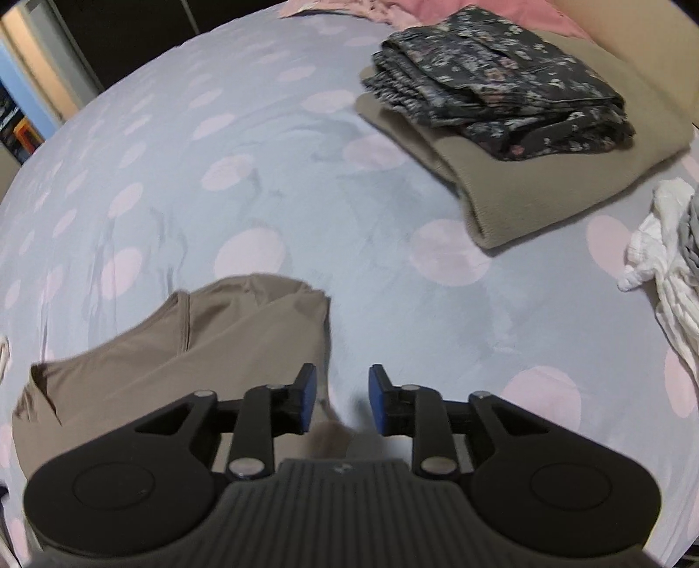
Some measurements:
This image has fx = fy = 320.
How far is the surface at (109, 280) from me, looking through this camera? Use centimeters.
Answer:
32.5 cm
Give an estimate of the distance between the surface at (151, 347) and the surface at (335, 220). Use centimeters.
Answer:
21.2 cm
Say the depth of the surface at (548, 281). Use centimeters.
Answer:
23.6 cm
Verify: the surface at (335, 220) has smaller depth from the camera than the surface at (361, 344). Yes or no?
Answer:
no
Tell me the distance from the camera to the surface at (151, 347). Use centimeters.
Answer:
26.6 cm
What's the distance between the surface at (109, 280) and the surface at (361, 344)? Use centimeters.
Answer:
31.4 cm
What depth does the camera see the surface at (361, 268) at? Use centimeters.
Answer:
27.3 cm
